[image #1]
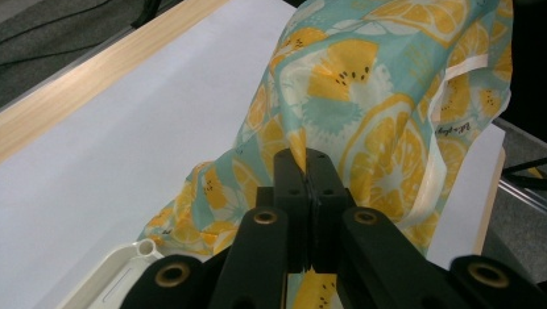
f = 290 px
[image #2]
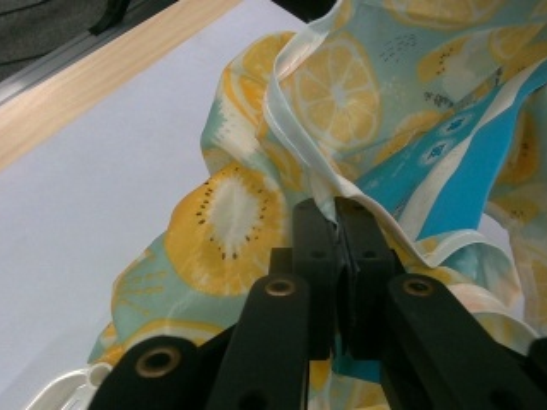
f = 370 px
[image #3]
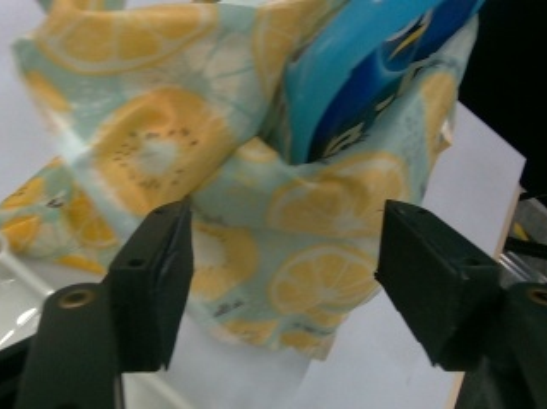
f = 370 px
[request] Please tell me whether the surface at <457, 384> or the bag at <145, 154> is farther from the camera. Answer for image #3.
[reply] The surface at <457, 384>.
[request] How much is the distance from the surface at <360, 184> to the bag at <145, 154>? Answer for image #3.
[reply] 6.9 centimeters.
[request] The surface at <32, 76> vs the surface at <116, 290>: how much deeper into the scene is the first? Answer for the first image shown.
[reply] 78.8 centimeters.
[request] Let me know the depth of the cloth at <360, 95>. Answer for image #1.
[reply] 10.9 centimeters.
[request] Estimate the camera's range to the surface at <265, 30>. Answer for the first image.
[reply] 46.9 centimeters.
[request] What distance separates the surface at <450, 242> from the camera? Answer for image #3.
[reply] 8.0 centimeters.
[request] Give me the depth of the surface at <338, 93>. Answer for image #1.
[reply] 11.1 centimeters.
